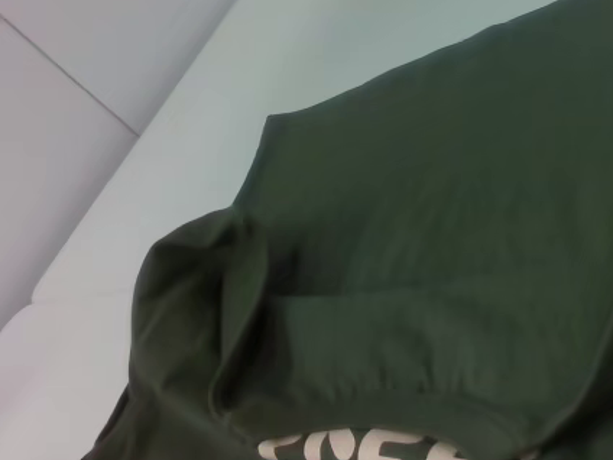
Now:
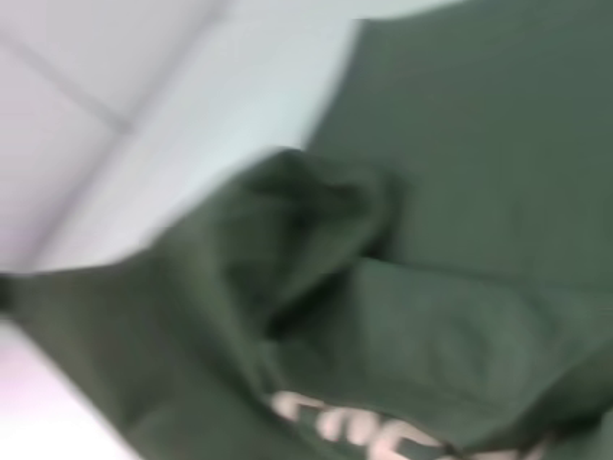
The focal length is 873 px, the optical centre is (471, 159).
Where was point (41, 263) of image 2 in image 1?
out of view
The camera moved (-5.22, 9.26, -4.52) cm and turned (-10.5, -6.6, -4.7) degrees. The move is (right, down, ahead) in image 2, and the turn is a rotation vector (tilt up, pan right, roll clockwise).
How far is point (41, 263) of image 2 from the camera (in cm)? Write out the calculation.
In image 1: out of view, so can't triangulate
Depth by eye ≈ 83.0 cm
